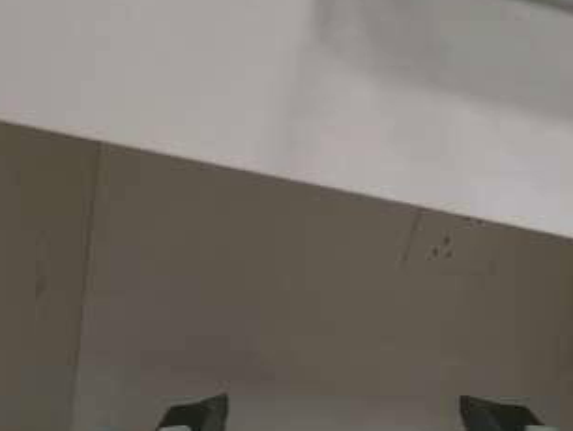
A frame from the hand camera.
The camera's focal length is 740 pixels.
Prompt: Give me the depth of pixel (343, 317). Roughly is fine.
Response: I'd estimate 30 inches.

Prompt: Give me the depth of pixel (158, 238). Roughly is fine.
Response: I'd estimate 28 inches.

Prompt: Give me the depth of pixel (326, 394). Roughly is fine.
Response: I'd estimate 31 inches.

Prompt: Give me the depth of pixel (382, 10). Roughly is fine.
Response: I'd estimate 6 inches.

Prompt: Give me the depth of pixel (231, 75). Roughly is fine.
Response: I'd estimate 6 inches.

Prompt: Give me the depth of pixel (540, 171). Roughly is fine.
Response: I'd estimate 6 inches.

